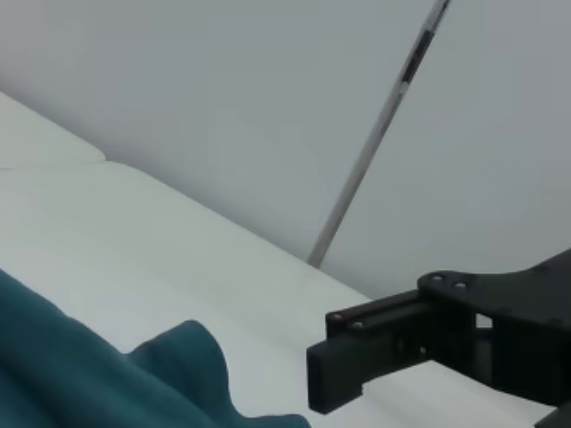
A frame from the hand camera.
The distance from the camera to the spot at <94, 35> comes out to 89 cm.
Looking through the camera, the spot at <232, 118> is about 86 cm away.
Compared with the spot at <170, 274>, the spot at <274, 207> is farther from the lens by 20 cm.
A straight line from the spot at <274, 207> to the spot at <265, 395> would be 32 cm long.
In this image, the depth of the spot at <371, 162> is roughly 84 cm.
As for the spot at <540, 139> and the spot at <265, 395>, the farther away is the spot at <540, 139>.
